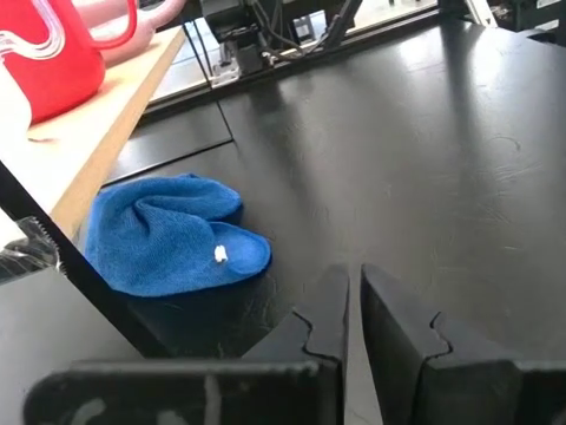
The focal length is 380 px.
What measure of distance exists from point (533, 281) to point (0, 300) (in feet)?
1.501

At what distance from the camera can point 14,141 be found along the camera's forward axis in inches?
6.55

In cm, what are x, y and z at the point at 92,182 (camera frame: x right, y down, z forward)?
(-7.6, -1.2, 16.0)

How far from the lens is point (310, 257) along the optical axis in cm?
29.0

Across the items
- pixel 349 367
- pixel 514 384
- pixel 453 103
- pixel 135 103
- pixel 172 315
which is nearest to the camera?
pixel 514 384

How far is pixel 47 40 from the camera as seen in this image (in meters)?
0.164

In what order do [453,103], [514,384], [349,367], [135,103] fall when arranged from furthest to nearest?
[453,103] → [135,103] → [349,367] → [514,384]

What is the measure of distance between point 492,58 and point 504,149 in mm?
215

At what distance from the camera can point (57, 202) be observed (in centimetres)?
13.3

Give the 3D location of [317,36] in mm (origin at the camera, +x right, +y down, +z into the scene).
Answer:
(65, -323, 696)

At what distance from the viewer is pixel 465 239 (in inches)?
9.89

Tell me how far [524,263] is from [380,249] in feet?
0.304

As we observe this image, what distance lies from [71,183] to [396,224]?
0.216m

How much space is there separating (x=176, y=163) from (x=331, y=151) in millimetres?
220

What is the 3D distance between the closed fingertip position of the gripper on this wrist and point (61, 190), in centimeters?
10.6

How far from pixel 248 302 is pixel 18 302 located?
0.247m

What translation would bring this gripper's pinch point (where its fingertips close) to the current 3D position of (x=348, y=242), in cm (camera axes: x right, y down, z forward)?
(3.0, 0.3, 18.0)

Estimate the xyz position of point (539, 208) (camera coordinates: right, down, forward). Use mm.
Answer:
(178, -3, 249)

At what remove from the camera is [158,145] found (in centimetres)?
58.8

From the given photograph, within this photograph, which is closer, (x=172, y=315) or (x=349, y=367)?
(x=349, y=367)

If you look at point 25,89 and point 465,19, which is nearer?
point 25,89

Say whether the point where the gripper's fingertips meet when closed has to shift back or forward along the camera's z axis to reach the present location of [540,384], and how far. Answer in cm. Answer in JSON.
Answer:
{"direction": "back", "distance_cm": 7.5}

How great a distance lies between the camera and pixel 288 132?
47.8 cm

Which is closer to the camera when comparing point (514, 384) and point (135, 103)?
point (514, 384)

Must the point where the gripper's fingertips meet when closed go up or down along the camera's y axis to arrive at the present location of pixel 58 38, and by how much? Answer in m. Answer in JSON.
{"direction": "up", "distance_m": 0.091}

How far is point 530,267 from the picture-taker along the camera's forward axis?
217 millimetres

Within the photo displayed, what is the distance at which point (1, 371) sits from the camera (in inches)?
12.19
